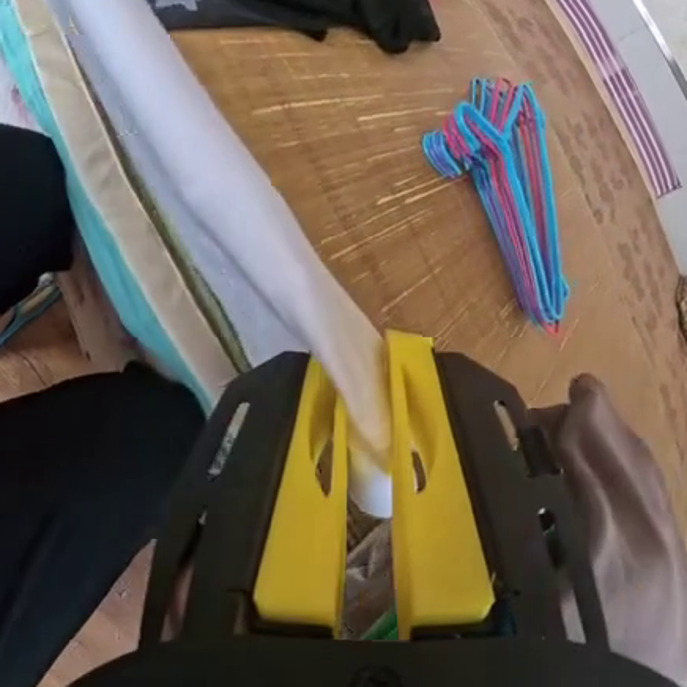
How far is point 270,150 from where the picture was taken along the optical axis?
1.315 ft

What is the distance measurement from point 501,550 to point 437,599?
0.54 inches

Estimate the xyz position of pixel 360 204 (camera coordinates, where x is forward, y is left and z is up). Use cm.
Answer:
(46.7, -1.7, 15.2)

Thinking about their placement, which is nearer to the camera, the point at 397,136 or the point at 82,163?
the point at 82,163

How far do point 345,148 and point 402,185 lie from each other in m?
0.089

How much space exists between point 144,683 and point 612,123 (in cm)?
203.9

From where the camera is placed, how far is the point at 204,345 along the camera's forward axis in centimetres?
31.8

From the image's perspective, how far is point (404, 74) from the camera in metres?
0.587

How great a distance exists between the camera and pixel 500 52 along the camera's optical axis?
2.909 feet

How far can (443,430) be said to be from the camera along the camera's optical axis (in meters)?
0.086

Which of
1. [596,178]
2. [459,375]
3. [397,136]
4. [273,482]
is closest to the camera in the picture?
[273,482]

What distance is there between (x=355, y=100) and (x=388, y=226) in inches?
6.84

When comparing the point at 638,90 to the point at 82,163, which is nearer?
the point at 82,163

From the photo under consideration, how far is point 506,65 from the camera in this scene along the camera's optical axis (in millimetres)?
882

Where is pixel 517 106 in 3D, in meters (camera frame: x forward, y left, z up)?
(0.628, -0.279, 0.390)

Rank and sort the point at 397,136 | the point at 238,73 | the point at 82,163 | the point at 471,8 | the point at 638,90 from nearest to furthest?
the point at 82,163, the point at 238,73, the point at 397,136, the point at 471,8, the point at 638,90

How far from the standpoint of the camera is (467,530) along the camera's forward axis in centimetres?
6.8

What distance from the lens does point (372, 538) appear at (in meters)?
0.375

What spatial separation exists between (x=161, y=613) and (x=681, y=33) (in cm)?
216.7

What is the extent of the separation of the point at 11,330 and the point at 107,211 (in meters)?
0.570

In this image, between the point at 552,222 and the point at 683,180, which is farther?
the point at 683,180

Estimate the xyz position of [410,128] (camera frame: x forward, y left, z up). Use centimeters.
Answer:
(56.1, -8.9, 29.5)

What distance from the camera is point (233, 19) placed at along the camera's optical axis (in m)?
0.409
